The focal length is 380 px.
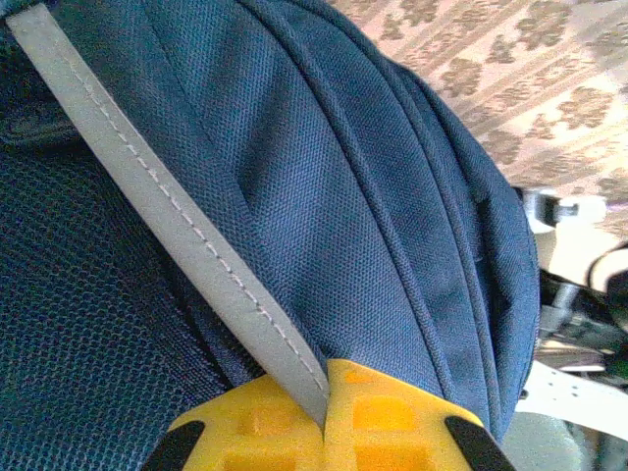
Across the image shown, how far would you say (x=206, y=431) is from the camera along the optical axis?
0.061 m

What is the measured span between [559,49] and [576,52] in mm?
22

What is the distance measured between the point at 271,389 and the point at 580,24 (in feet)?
2.239

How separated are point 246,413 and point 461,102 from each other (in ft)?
2.352

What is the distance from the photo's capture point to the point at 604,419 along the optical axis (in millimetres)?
327

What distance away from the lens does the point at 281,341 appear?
0.233ft

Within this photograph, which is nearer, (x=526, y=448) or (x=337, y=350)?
(x=337, y=350)

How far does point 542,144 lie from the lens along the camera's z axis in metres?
0.634

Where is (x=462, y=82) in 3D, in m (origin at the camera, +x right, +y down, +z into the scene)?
(0.252, -0.266, 0.659)

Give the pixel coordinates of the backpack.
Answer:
(373, 187)

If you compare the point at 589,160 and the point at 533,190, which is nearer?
the point at 533,190

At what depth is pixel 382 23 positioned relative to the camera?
687 mm

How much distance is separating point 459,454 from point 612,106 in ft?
2.267

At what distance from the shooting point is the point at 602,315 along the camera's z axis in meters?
0.309

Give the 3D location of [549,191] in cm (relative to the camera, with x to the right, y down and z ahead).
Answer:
(40.4, -7.7, 66.2)

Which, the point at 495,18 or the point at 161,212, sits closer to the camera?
the point at 161,212

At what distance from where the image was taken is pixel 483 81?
0.639 m

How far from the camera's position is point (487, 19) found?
0.594 m
